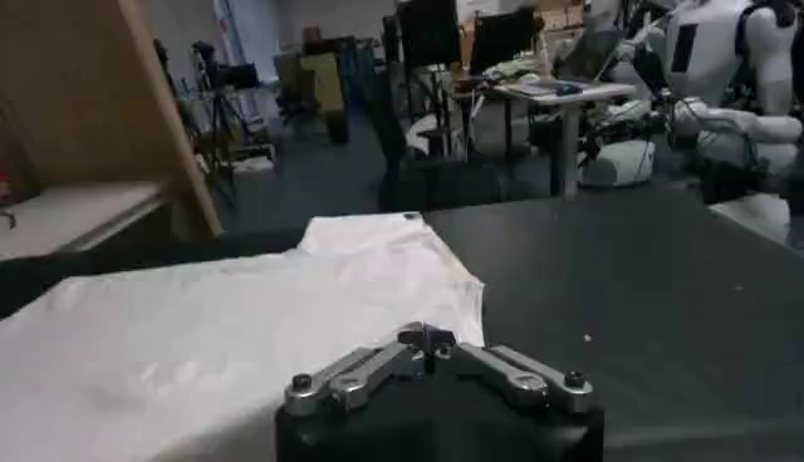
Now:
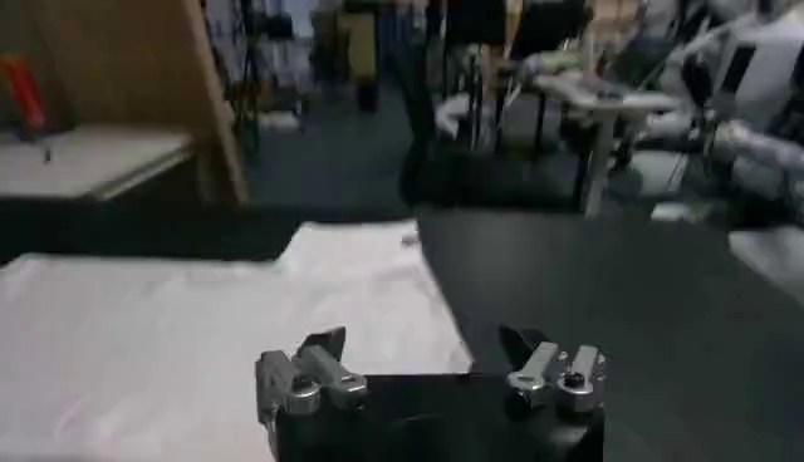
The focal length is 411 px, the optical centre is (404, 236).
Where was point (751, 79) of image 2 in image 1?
[698, 57]
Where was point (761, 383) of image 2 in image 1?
[755, 317]
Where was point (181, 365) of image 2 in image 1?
[159, 395]
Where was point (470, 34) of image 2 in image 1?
[427, 56]
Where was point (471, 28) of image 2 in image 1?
[427, 48]
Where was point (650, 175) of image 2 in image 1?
[621, 164]
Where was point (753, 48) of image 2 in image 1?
[694, 25]
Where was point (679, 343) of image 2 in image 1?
[668, 294]
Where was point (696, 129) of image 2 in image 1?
[656, 112]
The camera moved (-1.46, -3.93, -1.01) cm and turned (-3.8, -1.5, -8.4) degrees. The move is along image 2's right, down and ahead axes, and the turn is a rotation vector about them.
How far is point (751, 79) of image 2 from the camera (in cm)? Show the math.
Same point in image 1: (698, 57)
Lens distortion: small
With the camera's turn undone = (698, 57) rotated by (3.8, 1.5, 8.4) degrees = (750, 68)
Disparity in y = 68 - 79 = -11 px
Pixels from centre = 68 - 236 = -168 px
Depth = (focal length * move down - pixels from centre * move ahead) / disparity = (411 * (-3.93) - (-168) * (-1.01)) / (-11) = (-1615.23 - 169.68) / (-11) = -1784.91 / (-11) = 162.3 cm
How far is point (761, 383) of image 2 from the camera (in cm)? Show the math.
Same point in image 1: (755, 317)
Lens distortion: small
With the camera's turn undone = (755, 317) rotated by (3.8, 1.5, 8.4) degrees = (755, 342)
Disparity in y = 342 - 383 = -41 px
Pixels from centre = 342 - 236 = 106 px
Depth = (focal length * move down - pixels from centre * move ahead) / disparity = (411 * (-3.93) - 106 * (-1.01)) / (-41) = (-1615.23 - (-107.06)) / (-41) = -1508.17 / (-41) = 36.8 cm
